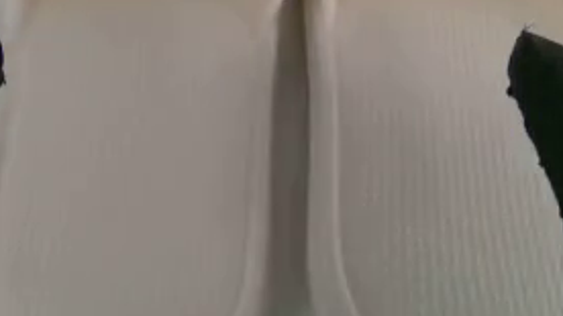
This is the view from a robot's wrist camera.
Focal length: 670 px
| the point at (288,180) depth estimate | 8.5in |
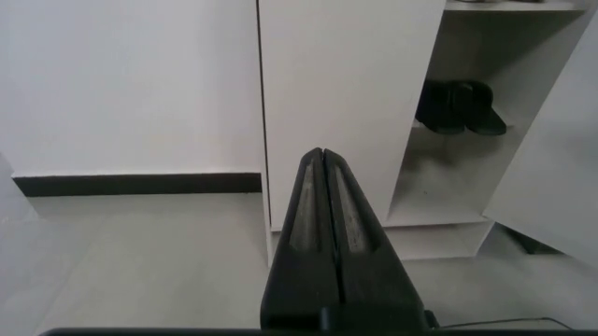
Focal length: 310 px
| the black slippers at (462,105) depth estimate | 24.6in |
